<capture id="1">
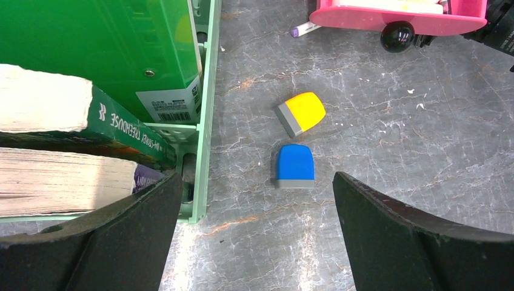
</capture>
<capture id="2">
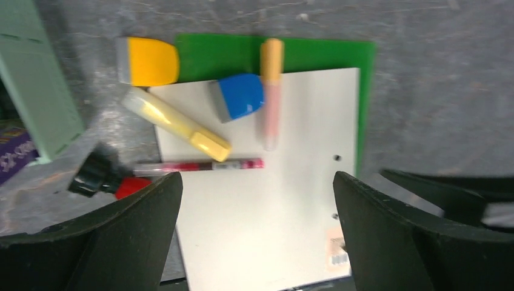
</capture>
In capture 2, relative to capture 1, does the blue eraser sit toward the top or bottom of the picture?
Top
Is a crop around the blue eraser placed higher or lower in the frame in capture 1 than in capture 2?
Lower
